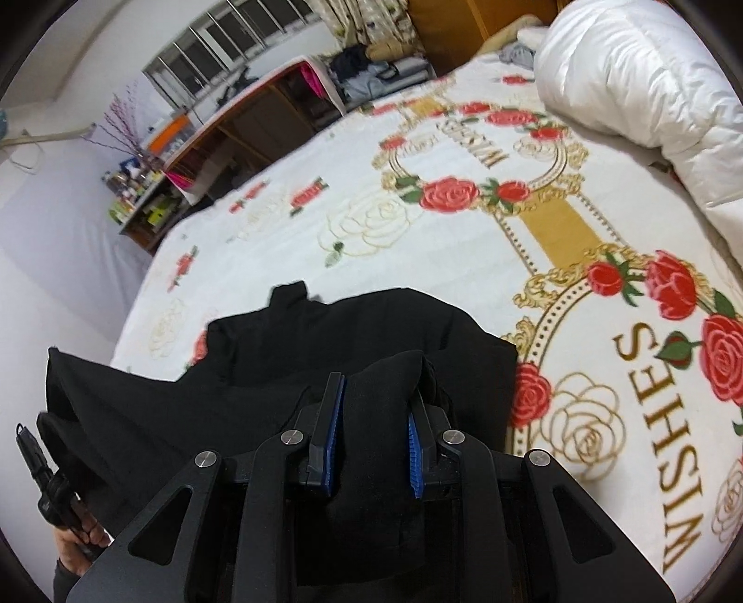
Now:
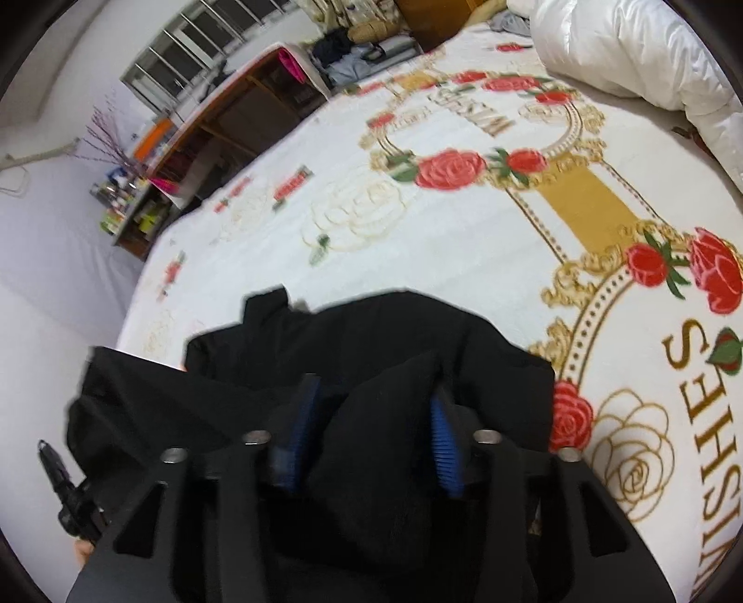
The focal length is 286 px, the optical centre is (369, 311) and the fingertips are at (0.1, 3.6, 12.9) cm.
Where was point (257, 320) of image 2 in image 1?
[283, 305]
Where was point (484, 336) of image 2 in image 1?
[465, 324]
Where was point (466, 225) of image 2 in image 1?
[459, 241]
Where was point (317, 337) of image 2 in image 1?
[336, 320]
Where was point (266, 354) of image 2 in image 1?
[291, 333]
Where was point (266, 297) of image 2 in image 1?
[290, 287]
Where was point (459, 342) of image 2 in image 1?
[446, 328]
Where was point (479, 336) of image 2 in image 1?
[461, 325]
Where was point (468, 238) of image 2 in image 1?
[460, 252]
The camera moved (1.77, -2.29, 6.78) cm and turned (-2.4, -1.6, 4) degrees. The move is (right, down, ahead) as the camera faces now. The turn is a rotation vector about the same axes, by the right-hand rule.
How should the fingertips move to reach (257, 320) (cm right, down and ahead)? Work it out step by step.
Same point in image 1: (283, 305)
Lens distortion: too large to triangulate
Estimated depth ≈ 27.4 cm
Right of the camera ≈ -11.4 cm
Down from the camera ≈ 0.9 cm
Offset = (right, down, depth) − fingertips = (-11.4, 0.9, 27.4) − (0.1, 3.6, 12.9) = (-11.5, -2.7, 14.5) cm
Would closing now pinch that exact spot? no
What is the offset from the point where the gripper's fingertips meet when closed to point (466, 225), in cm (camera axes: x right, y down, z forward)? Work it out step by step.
Same point in image 1: (459, 241)
Lens distortion: small
Corrected for the turn = (459, 241) rotated by (2.4, 1.6, -4) degrees = (463, 221)
Disparity in y = 221 − 225 = -4 px, too small to triangulate
Estimated depth ≈ 27.6 cm
Right of the camera ≈ 10.1 cm
Down from the camera ≈ -9.0 cm
Offset = (right, down, depth) − fingertips = (10.1, -9.0, 27.6) − (0.1, 3.6, 12.9) = (10.0, -12.6, 14.7) cm
Would closing now pinch that exact spot? no
